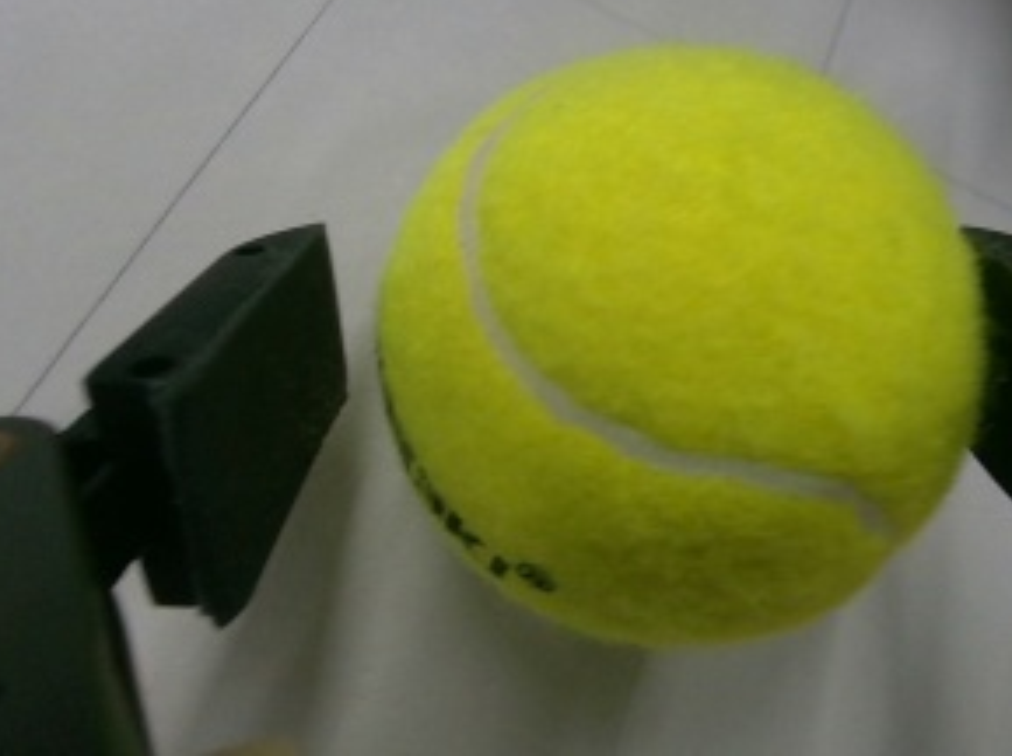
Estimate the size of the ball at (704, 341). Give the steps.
Physical size ≈ 5.4 cm
Edges: (388, 387), (980, 302)
Apparent size = √((980 - 388)² + (387 - 302)²) = 598 px
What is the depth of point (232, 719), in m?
0.096
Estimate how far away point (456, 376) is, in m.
0.067
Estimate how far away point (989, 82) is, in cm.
17.6
